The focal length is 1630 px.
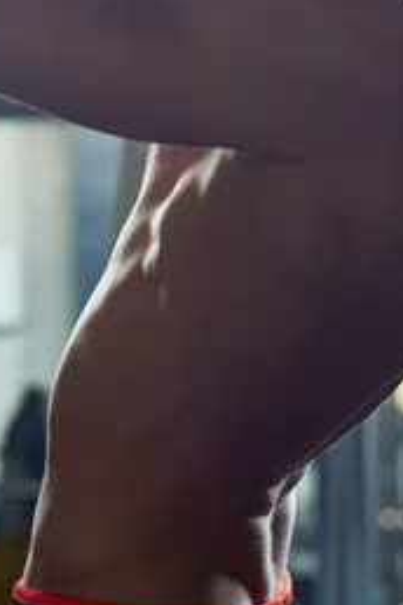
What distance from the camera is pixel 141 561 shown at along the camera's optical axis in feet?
3.91

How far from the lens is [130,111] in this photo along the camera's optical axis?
3.40ft

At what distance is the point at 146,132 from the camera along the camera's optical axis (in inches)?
41.2

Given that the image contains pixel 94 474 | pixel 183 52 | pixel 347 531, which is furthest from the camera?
pixel 347 531

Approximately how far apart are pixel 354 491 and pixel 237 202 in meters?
2.74

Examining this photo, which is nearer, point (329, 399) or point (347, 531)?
point (329, 399)

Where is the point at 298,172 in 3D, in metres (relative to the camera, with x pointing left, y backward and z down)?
(-0.07, -1.11, -0.09)

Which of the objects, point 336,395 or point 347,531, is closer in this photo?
point 336,395

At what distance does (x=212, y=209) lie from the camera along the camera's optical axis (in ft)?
3.82

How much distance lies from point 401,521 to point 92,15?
4.23 m

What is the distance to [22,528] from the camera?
5.24 meters

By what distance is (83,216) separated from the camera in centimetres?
667

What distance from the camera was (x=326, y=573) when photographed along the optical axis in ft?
13.4

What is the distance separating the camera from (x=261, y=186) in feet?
3.71

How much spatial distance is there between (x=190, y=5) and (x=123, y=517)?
38 centimetres

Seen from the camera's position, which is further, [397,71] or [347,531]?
[347,531]

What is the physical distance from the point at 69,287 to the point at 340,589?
330 cm

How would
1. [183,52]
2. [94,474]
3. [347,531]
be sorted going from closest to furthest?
[183,52], [94,474], [347,531]

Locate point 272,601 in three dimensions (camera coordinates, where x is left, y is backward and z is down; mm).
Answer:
(-54, -1269, 227)

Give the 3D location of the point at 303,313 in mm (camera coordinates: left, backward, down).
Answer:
(-71, -1148, 7)

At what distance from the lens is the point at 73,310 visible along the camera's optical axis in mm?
6631

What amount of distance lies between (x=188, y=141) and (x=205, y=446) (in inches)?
9.6

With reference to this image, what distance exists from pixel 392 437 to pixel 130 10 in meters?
4.11
